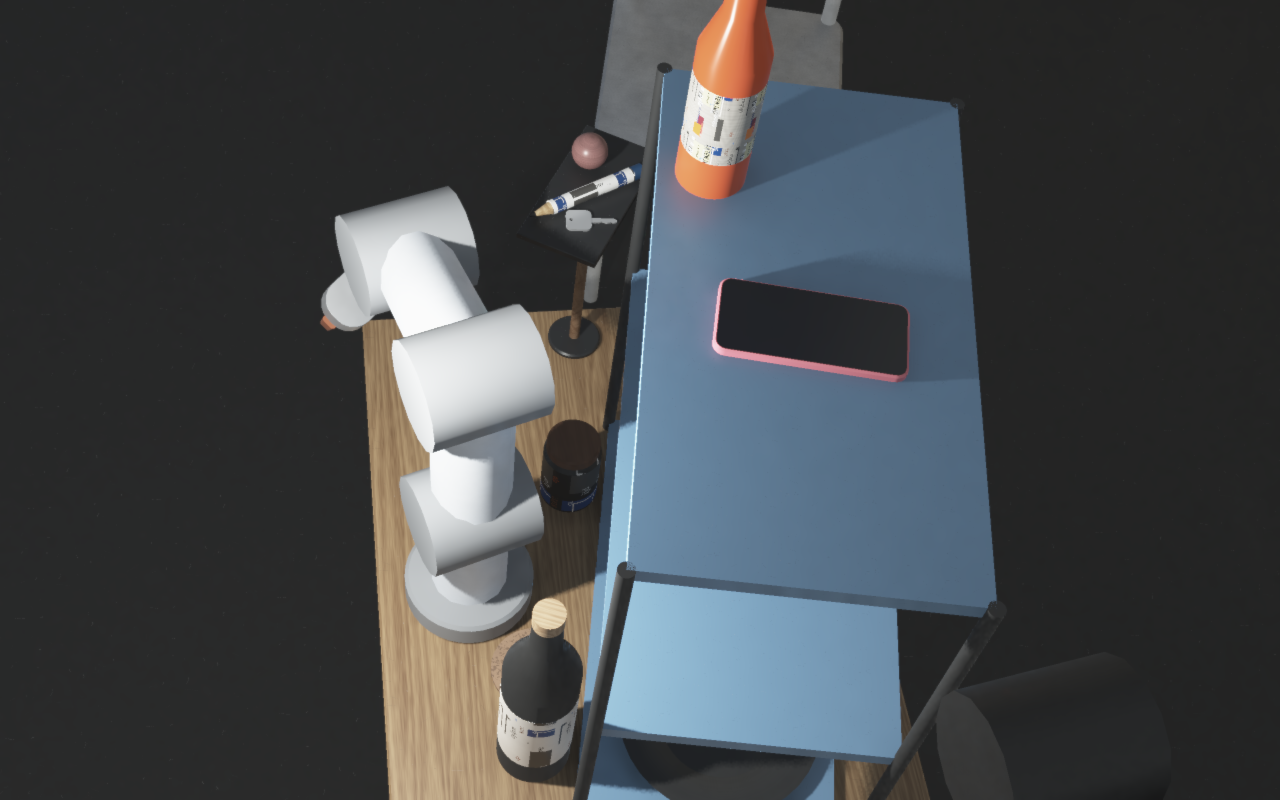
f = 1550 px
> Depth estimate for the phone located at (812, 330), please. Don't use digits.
four feet
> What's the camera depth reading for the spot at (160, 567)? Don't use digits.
nine feet
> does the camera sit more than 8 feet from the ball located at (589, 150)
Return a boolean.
false
